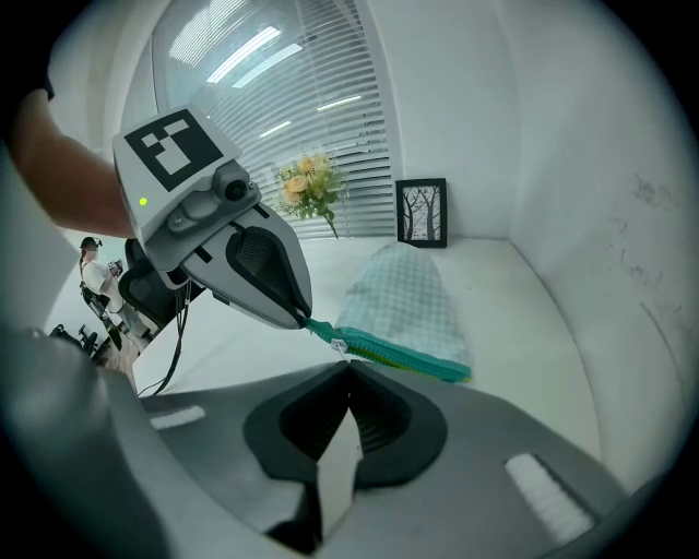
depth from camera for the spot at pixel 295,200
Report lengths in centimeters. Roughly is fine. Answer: About 34 cm
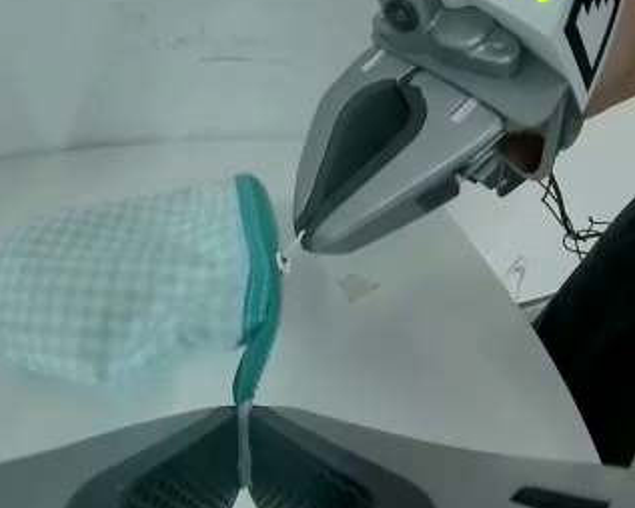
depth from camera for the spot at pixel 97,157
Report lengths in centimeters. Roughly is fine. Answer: About 31 cm
